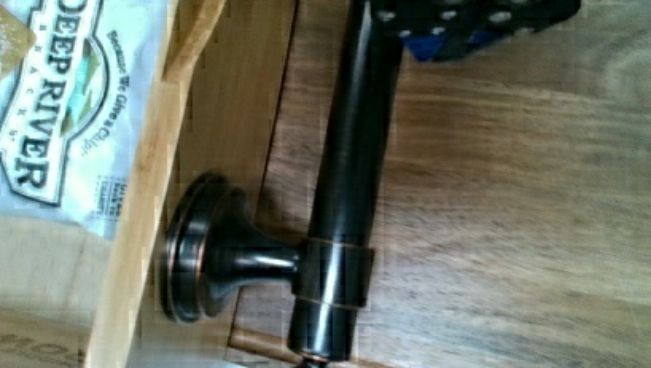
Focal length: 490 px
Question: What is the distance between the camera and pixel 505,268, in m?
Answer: 0.217

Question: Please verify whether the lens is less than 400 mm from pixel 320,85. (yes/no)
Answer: Yes

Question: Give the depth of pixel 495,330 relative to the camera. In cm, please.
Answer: 21.4

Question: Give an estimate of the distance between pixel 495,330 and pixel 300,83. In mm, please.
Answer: 143

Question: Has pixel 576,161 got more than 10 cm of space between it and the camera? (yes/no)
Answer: Yes

